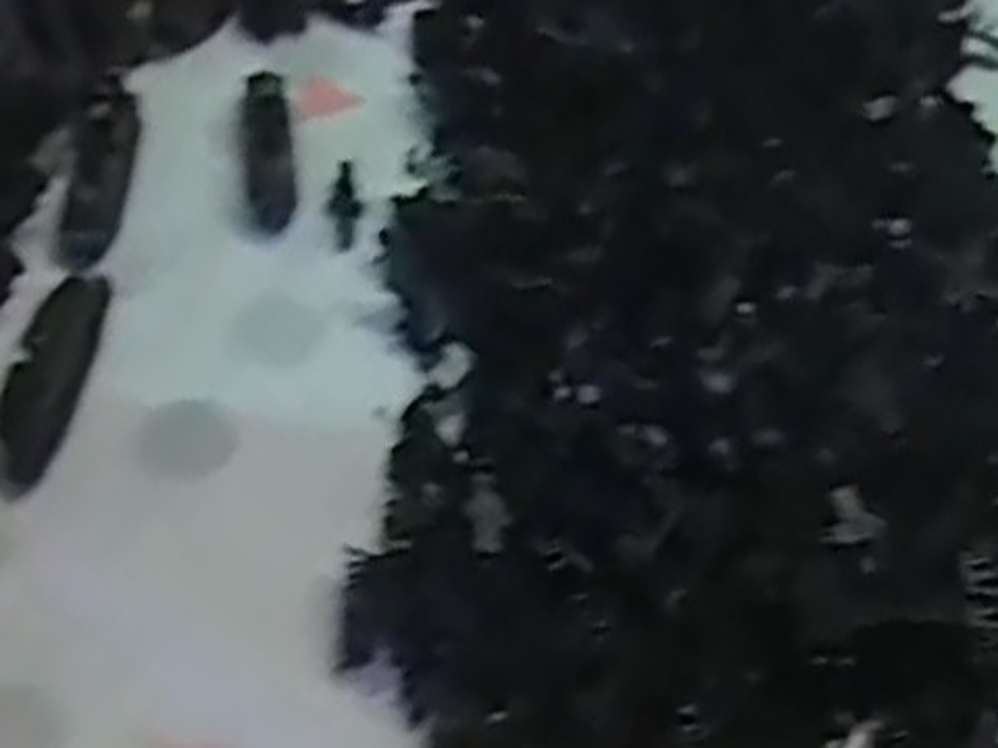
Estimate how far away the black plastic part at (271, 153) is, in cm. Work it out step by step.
Endpoints: (259, 71), (275, 235)
Real span ≈ 5.9 cm
Span in the image = √((275 − 259)² + (235 − 71)²) = 165 px
Focal length ≈ 1390 px
Depth = focal length × real span ÷ span in the image = 1390 × 5.9 ÷ 165 = 49.7 cm
